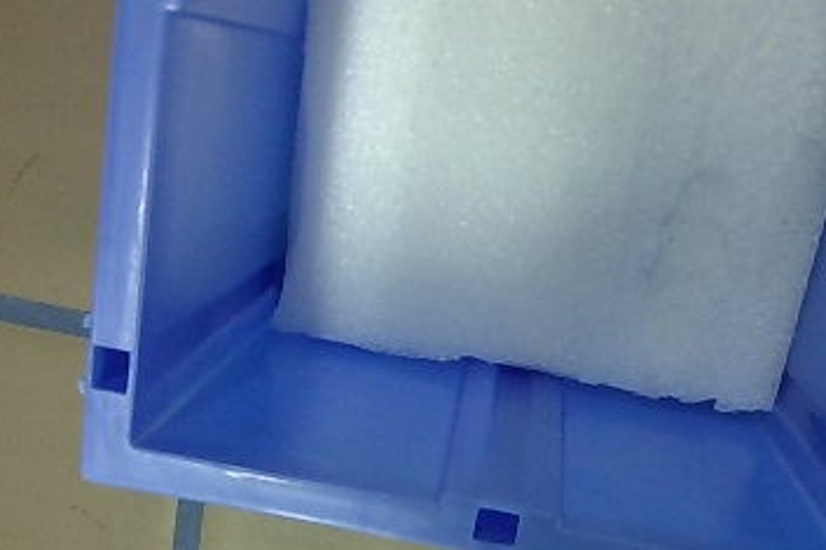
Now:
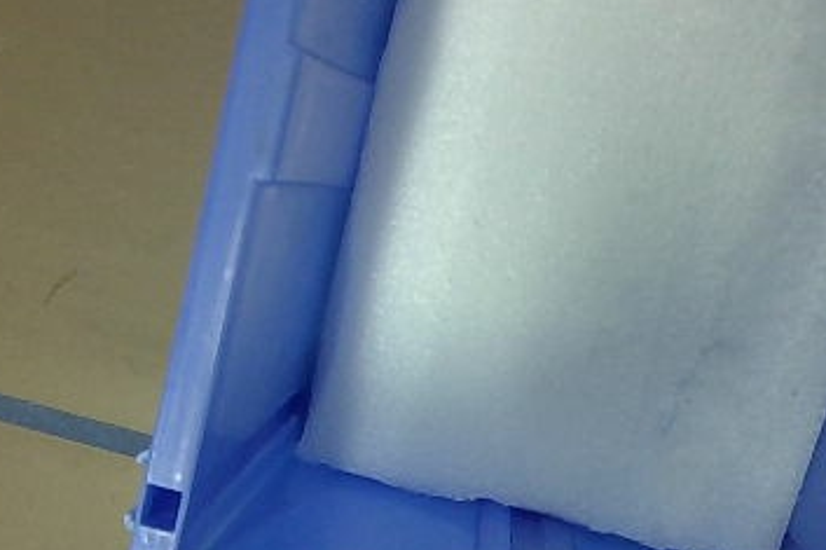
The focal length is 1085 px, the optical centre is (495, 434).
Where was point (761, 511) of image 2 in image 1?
[756, 349]
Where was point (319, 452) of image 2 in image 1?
[295, 321]
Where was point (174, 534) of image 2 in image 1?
[127, 396]
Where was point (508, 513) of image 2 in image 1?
[494, 371]
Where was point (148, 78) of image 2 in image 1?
out of view
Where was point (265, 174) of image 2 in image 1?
[176, 4]
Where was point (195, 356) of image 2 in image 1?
[126, 208]
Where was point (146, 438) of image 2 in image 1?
hidden
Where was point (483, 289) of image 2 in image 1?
[447, 135]
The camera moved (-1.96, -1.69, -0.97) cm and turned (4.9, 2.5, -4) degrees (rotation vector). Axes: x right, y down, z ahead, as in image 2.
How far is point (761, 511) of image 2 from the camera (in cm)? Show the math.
Match in image 1: (756, 349)
Lens distortion: small
Corrected for the turn = (756, 349) rotated by (-4.9, -2.5, 4) degrees = (708, 459)
Parallax in x = 708 - 761 = -53 px
Pixels from centre = 708 - 495 = 213 px
Depth = (focal length * move right - pixels from centre * move ahead) / parallax = (1085 * (-1.96) - 213 * (-0.97)) / (-53) = (-2126.6 - (-206.61)) / (-53) = -1919.99 / (-53) = 36.2 cm
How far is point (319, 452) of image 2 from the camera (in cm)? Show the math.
Match in image 1: (295, 321)
Lens distortion: small
Corrected for the turn = (295, 321) rotated by (-4.9, -2.5, 4) degrees = (252, 398)
Parallax in x = 252 - 319 = -67 px
Pixels from centre = 252 - 495 = -243 px
Depth = (focal length * move right - pixels from centre * move ahead) / parallax = (1085 * (-1.96) - (-243) * (-0.97)) / (-67) = (-2126.6 - 235.71) / (-67) = -2362.31 / (-67) = 35.3 cm
